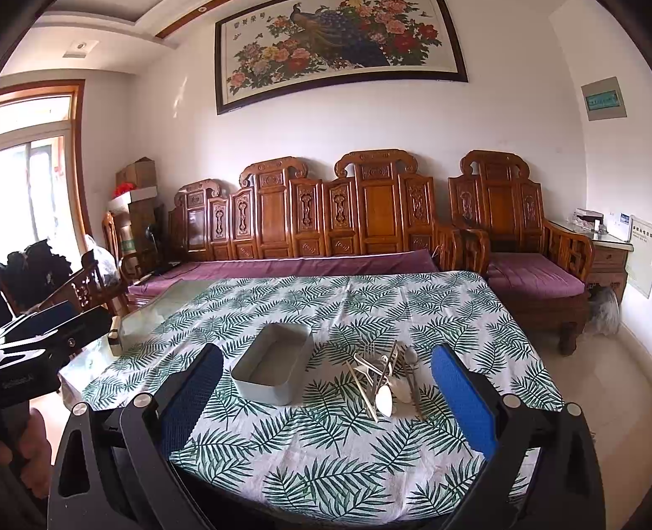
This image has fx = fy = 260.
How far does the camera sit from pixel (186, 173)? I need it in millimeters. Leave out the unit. 1856
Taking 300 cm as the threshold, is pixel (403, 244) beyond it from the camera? No
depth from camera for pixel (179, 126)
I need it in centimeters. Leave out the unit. 173.7
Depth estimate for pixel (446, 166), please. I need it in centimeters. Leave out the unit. 142.8
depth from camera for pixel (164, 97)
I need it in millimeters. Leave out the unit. 1670
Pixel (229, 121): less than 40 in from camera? No
